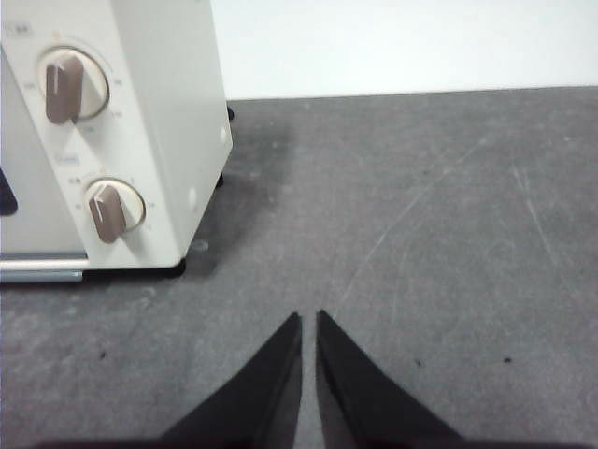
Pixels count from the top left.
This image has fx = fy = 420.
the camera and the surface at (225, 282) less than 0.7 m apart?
Yes.
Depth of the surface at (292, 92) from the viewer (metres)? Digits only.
0.696
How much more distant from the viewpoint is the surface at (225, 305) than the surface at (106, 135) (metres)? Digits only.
0.059
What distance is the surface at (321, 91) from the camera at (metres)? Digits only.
0.695
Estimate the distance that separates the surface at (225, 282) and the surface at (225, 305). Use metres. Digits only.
0.025
